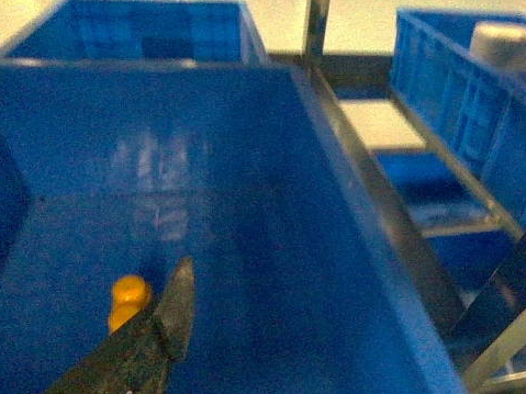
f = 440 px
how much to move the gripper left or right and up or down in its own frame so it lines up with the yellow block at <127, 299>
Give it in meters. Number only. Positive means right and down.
(-0.180, 0.191)
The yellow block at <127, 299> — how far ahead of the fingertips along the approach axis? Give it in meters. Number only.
0.210
